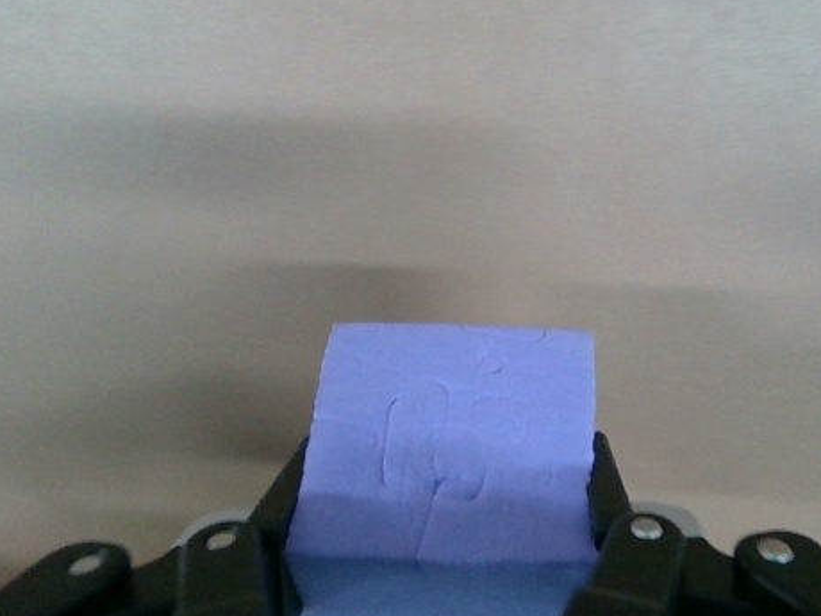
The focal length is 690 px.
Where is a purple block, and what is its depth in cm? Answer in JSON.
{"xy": [450, 449], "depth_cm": 13.5}
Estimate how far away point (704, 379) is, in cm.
27.3
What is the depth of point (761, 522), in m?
0.283
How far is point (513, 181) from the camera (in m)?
0.261
